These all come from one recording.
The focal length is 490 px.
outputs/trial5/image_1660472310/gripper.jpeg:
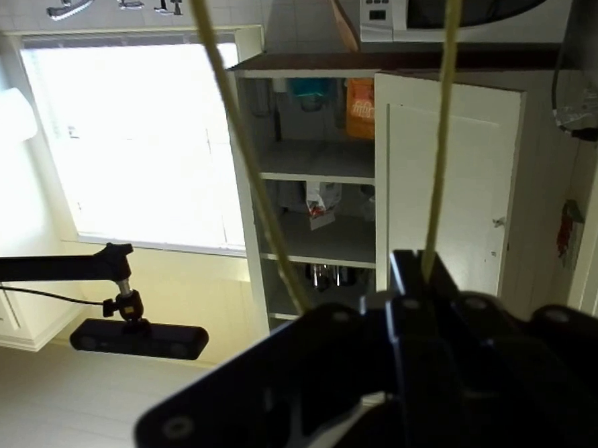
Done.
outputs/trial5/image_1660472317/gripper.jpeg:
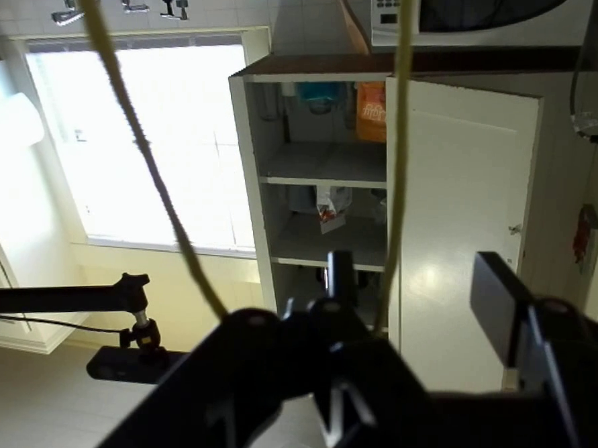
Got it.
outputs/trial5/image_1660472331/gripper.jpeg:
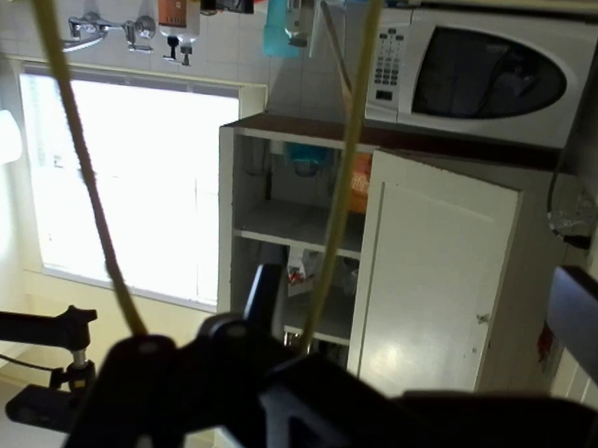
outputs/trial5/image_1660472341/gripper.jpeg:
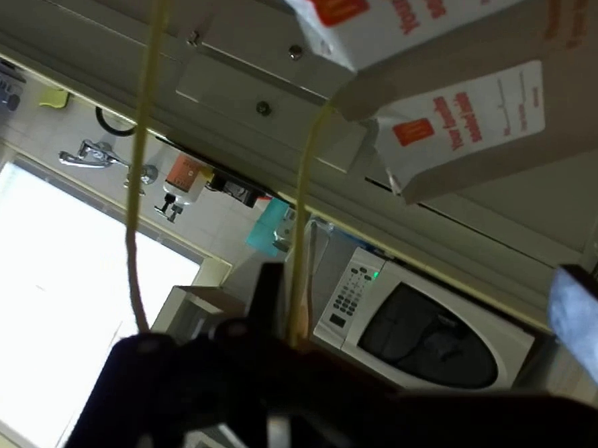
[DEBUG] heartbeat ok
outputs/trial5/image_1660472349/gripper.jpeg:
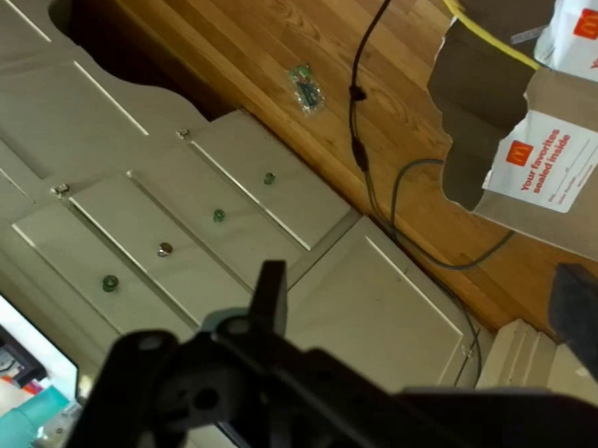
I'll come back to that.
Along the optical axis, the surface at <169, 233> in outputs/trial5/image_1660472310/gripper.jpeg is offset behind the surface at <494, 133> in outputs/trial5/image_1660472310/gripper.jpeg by 4 feet.
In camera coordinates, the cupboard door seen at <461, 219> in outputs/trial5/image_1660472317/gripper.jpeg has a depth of 4 feet.
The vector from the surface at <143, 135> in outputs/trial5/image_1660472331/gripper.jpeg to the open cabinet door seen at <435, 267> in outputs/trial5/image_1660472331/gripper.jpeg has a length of 4 feet.
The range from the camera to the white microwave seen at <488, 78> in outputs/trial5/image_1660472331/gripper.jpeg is 3 feet.
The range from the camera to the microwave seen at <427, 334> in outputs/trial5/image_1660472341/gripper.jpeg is 4 feet.
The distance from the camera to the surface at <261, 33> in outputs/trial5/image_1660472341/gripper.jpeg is 4 feet.
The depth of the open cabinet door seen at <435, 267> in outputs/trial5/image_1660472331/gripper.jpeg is 4 feet.
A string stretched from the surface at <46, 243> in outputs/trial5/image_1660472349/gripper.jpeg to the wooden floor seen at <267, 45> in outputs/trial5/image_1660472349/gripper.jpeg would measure 3 feet.
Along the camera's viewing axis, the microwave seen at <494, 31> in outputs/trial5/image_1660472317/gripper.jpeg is 3 feet out.
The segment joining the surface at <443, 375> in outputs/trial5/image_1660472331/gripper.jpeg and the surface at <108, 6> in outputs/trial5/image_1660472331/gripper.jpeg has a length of 5 feet.
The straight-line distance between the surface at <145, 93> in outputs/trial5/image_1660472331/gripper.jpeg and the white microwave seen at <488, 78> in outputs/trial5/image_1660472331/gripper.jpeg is 4 feet.
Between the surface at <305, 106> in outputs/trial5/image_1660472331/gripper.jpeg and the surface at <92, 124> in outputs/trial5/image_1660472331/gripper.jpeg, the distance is 3 feet.
